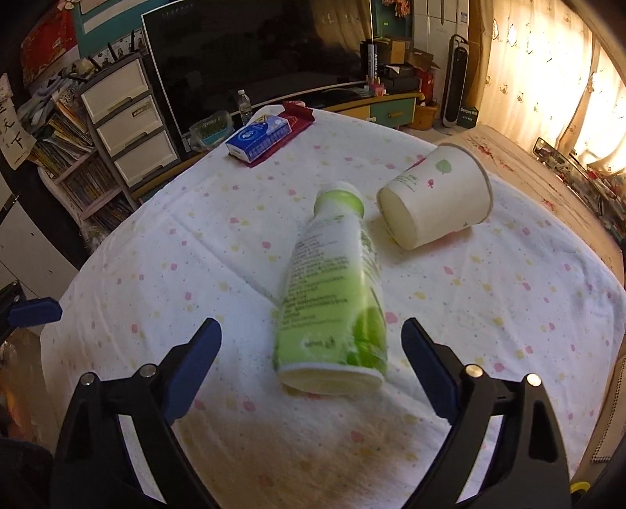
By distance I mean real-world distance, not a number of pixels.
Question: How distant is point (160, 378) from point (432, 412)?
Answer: 149 millimetres

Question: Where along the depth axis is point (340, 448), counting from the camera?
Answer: 109 millimetres

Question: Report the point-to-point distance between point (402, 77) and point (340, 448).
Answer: 2018 millimetres

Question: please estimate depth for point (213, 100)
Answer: 1072 millimetres

